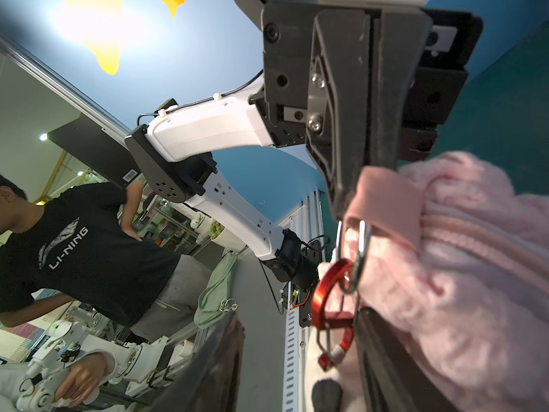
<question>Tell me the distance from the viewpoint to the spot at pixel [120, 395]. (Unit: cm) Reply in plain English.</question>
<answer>The depth is 93 cm.</answer>
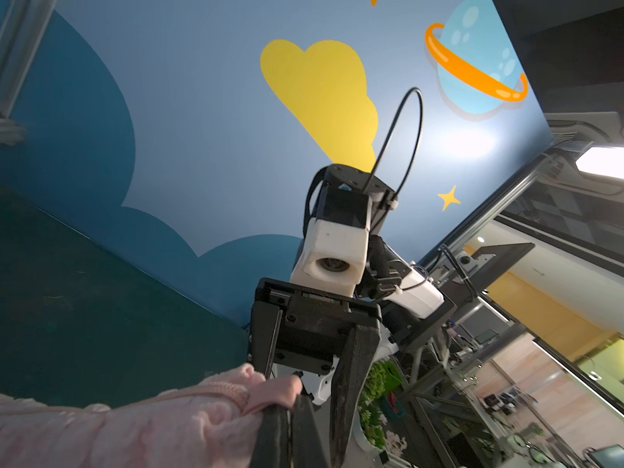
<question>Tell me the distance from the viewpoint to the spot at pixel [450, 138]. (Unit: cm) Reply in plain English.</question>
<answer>The depth is 64 cm.</answer>
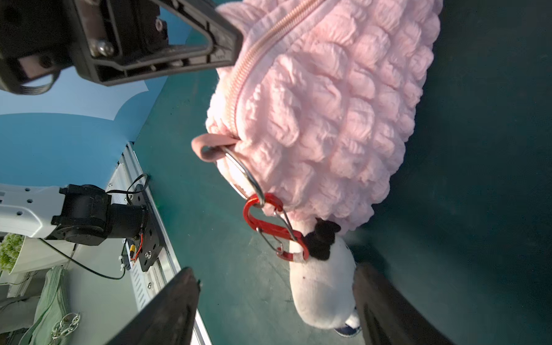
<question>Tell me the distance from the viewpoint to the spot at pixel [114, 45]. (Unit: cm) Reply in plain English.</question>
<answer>The depth is 10 cm.</answer>
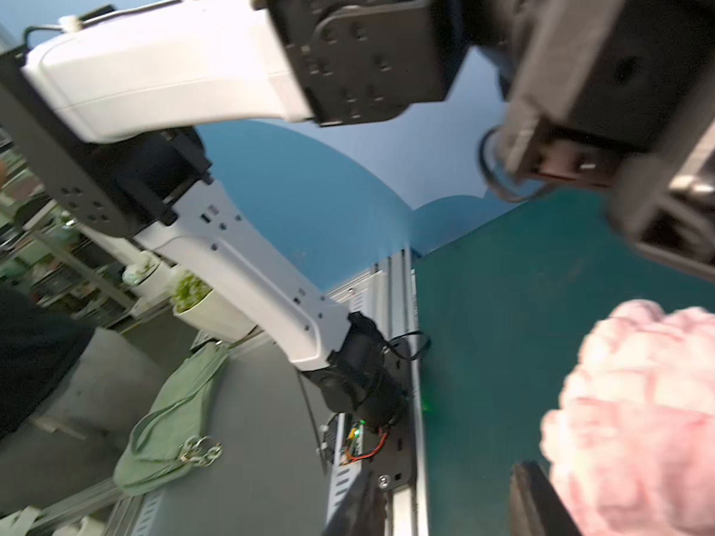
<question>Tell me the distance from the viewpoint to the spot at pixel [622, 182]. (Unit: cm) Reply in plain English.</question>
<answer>The depth is 9 cm.</answer>
